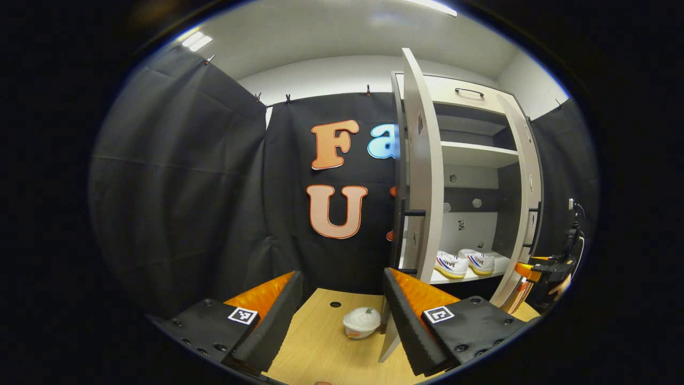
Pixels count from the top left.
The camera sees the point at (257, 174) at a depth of 80.1 cm.
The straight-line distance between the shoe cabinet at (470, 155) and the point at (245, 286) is 114.5 cm.
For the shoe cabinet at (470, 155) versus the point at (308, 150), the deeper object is the point at (308, 150).
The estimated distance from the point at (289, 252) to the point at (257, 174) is 51.5 cm.
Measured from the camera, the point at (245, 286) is 61.7 cm away.
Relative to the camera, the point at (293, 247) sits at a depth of 89.9 cm.
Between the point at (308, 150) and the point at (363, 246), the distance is 63.8 cm.
